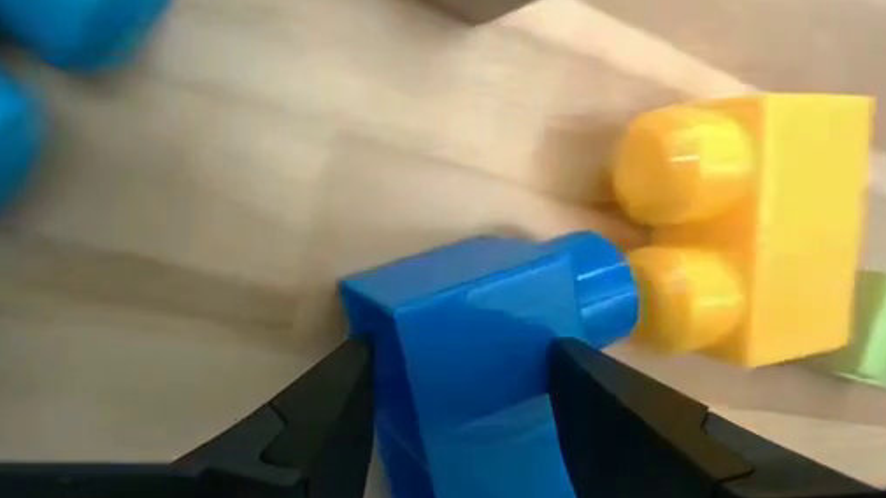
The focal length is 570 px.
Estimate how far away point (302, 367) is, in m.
0.124
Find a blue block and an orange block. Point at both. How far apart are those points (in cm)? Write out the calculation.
Blue block: pixel (458, 311), depth ≈ 10.3 cm
Orange block: pixel (739, 170), depth ≈ 13.3 cm
Gap across the image ≈ 7.6 cm
Depth gap = 13.3 - 10.3 = 3.0 cm
Straight-line distance = √(gap across the image² + depth gap²) = √(7.6² + 3.0²) = 8.2 cm
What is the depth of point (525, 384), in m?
0.109
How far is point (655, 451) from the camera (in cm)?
6.8
